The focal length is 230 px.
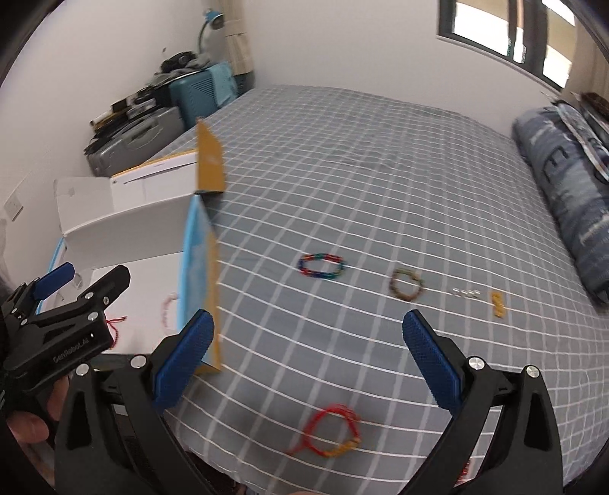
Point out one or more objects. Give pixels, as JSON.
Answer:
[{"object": "multicoloured bracelet", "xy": [322, 267]}, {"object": "brown bead bracelet", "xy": [406, 286]}]

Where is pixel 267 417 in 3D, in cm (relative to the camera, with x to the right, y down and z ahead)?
(-5.3, 20.1, 22.3)

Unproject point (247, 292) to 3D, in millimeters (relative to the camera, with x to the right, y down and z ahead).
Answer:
(-95, 66, 338)

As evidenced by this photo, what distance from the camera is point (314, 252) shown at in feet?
1.277

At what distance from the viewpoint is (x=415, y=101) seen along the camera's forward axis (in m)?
0.861

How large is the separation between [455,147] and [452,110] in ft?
1.088

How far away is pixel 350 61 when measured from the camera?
0.834 metres

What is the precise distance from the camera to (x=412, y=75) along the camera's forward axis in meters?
0.774

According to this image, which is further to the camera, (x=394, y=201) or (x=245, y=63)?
(x=245, y=63)

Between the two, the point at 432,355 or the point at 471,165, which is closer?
the point at 432,355

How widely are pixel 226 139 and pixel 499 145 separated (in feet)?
3.610

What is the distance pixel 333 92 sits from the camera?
927mm

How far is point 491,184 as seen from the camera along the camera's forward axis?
0.564 meters

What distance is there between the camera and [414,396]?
0.231 m

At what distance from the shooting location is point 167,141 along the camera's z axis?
79.7 centimetres

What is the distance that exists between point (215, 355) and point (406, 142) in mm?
800

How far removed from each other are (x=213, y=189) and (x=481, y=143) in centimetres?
96.6

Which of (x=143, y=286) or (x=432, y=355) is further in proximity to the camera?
(x=143, y=286)
